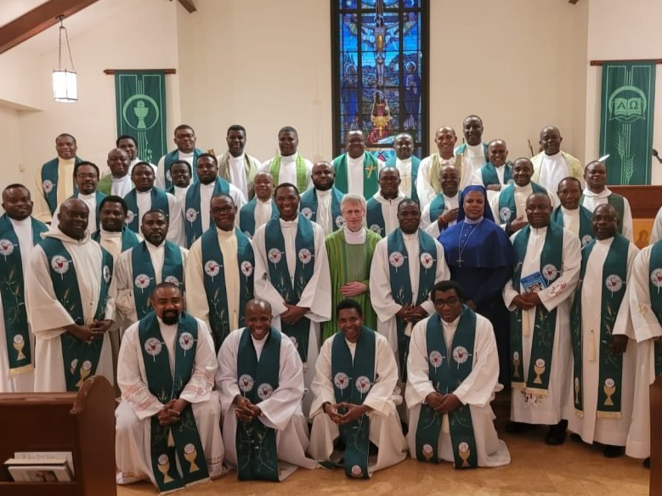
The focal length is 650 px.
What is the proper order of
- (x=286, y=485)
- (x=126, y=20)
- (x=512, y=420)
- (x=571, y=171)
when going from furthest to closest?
(x=126, y=20), (x=571, y=171), (x=512, y=420), (x=286, y=485)

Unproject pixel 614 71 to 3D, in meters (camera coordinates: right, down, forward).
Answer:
(4.78, -2.97, 10.86)

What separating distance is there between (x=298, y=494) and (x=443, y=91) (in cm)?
920

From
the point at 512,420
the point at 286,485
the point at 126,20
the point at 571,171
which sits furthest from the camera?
the point at 126,20

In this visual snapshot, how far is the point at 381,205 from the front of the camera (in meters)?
6.25

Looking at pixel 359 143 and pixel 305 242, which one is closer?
pixel 305 242

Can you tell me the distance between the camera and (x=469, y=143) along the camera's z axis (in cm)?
748

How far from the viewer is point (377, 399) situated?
4.65 meters

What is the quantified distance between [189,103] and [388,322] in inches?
311

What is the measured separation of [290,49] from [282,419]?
8.88 m

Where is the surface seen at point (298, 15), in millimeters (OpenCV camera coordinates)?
(-578, -4219, 12010)

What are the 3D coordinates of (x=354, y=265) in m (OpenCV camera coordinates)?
(0.20, 0.15, 5.50)

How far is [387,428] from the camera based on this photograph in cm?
465

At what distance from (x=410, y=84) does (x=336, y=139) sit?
174 cm

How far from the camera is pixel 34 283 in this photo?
4.72 metres

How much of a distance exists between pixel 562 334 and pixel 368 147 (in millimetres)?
7644

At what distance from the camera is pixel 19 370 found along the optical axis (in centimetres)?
505

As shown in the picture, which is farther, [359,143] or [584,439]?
[359,143]

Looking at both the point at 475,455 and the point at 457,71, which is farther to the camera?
the point at 457,71

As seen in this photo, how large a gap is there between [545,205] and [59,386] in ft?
12.9

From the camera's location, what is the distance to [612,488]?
13.8 feet

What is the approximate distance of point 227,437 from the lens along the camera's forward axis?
4730 millimetres

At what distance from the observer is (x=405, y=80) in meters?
12.2
